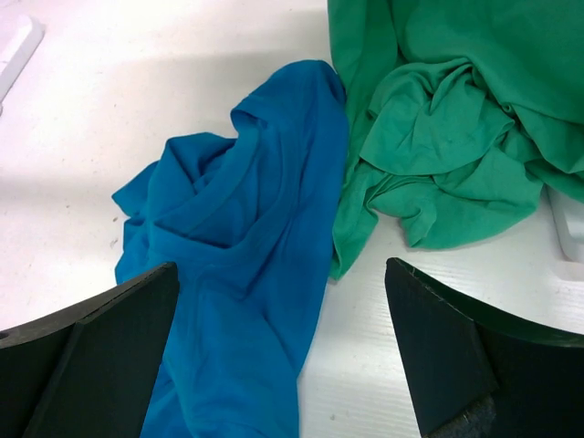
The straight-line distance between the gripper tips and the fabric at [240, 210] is 15 cm.
